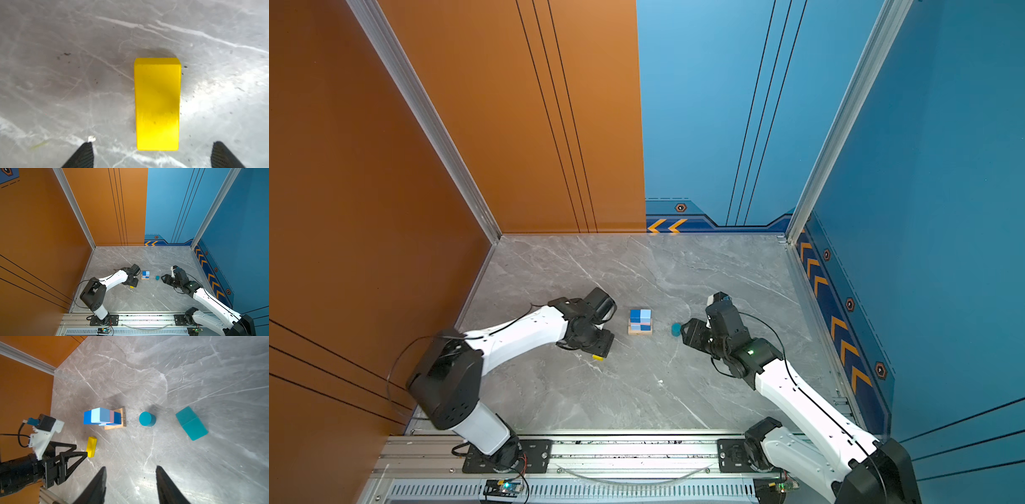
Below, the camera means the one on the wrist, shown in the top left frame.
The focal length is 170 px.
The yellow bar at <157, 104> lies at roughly 119 mm from the camera.
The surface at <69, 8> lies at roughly 115 mm from the camera.
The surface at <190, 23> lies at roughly 110 mm from the camera.
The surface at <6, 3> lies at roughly 118 mm from the camera.
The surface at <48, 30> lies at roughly 122 mm from the camera.
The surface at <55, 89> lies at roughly 139 mm from the camera.
